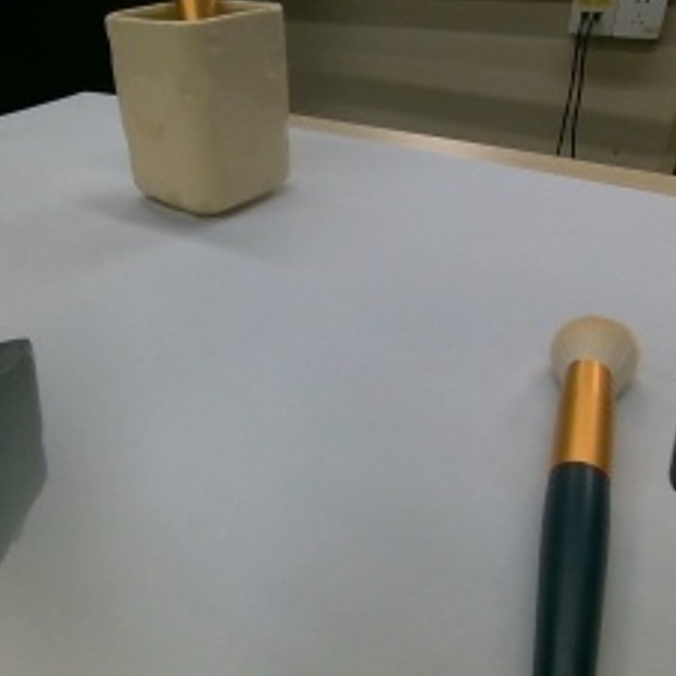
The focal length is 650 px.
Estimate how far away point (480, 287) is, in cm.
30.3
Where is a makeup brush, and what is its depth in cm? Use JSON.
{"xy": [594, 343], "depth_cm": 22.2}
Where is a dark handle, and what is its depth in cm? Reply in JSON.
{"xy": [576, 510], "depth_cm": 17.1}
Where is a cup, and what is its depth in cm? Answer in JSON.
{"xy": [198, 69], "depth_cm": 33.4}
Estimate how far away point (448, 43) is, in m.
1.471
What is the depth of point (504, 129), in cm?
149.0
